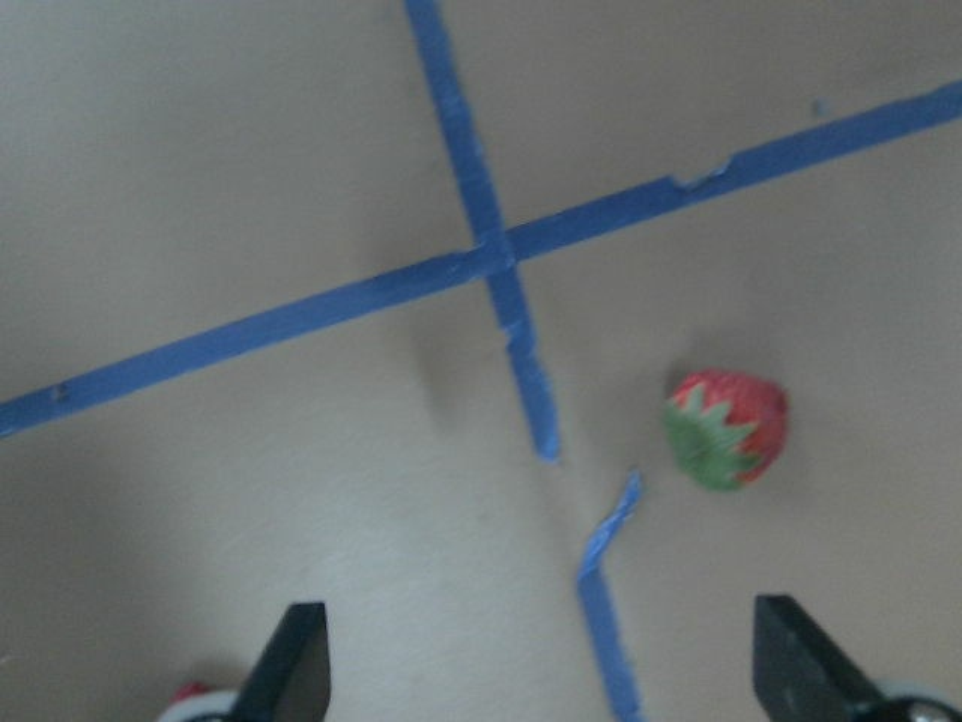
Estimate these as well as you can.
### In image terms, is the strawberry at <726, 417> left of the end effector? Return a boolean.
false

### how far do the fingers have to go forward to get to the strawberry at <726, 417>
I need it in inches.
roughly 0.8in

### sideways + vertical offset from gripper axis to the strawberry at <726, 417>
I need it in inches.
1.9in to the right, 1.7in up

